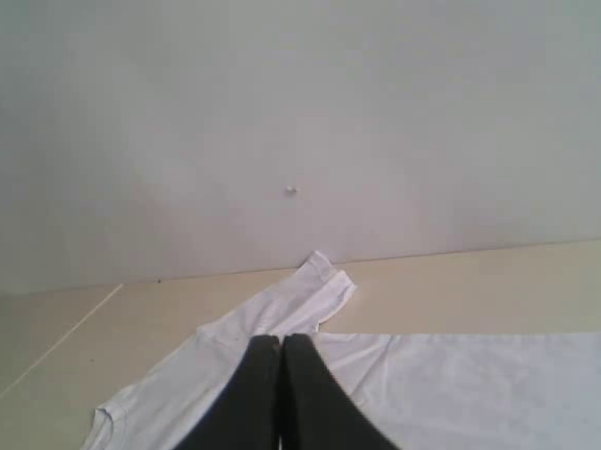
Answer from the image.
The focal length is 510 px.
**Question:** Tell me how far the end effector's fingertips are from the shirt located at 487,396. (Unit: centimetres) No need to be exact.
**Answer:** 37cm

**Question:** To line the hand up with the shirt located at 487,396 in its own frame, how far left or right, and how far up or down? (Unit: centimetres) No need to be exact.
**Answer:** 18cm to the right, 21cm down

